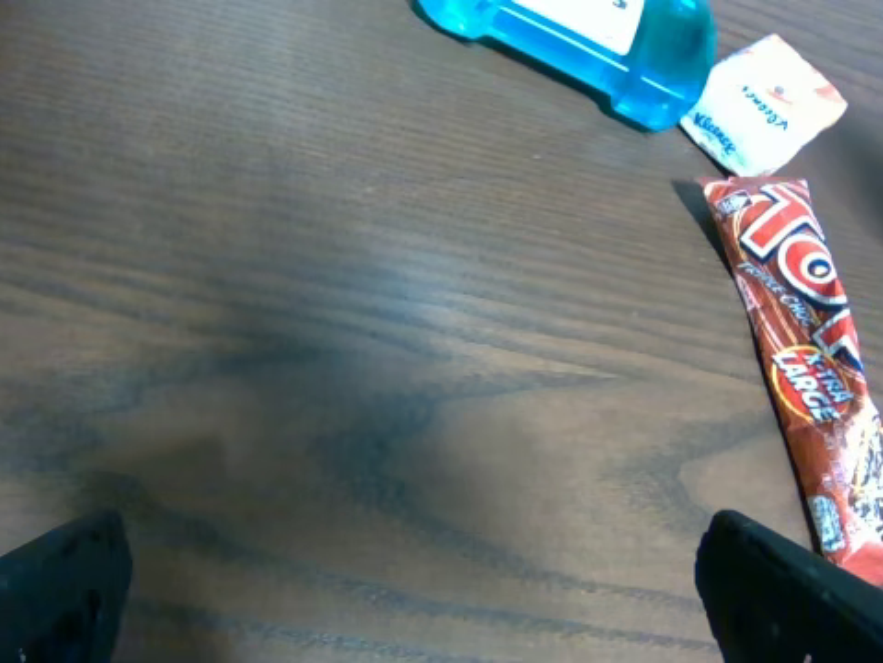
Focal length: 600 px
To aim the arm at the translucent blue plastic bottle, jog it 10 cm to the right and 7 cm up.
